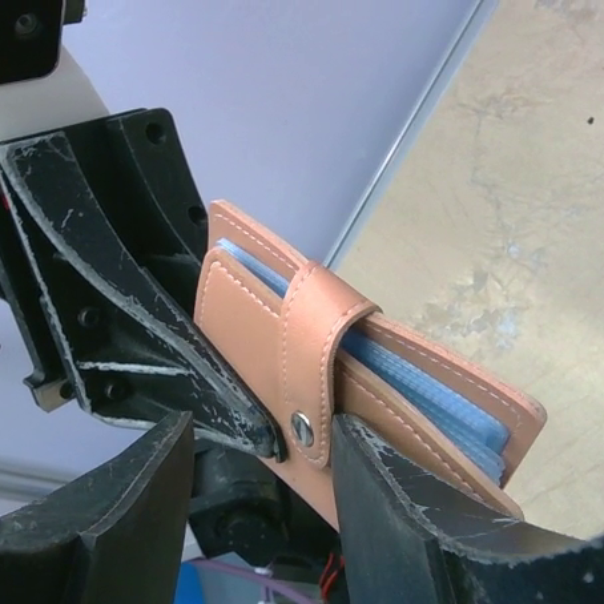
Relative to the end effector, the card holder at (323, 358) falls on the right.
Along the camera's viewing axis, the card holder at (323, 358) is 134mm out.
